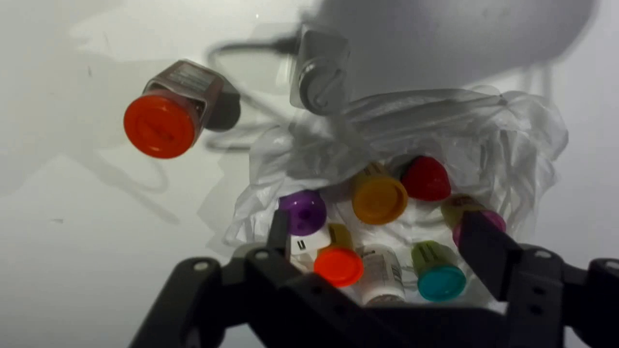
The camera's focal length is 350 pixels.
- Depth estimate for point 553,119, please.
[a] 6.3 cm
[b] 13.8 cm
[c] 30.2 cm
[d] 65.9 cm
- c
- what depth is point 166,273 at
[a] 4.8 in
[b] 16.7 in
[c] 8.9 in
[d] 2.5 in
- b
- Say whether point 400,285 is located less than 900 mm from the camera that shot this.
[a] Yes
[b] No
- a
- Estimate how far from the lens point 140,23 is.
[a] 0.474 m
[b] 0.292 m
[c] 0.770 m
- b
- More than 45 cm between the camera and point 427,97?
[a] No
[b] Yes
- a
